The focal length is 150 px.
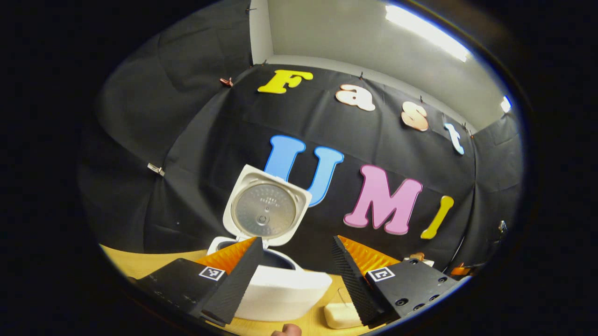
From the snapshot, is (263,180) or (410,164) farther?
(410,164)

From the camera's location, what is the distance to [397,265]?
0.206 feet

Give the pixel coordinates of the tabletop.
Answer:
(140, 263)

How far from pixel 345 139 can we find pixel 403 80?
1.12 meters

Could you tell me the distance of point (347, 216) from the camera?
1.862 feet

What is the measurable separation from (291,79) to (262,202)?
905mm

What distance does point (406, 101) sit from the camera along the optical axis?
0.71m

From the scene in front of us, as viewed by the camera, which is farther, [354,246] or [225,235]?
[225,235]

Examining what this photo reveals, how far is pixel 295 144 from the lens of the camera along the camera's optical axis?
2.102 ft

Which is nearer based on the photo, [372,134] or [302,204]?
[302,204]

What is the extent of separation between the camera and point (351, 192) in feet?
1.92

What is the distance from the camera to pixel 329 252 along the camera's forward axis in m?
0.56

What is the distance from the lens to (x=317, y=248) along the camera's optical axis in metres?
0.57

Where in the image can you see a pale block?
(341,315)

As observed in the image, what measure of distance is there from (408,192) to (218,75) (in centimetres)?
129.2

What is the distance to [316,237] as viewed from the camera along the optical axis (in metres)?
0.57

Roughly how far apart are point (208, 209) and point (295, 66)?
128.4cm

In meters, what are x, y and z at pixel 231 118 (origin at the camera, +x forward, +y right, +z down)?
(0.706, -0.370, -0.336)

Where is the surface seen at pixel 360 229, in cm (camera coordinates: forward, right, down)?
(55.8, 26.5, 27.8)
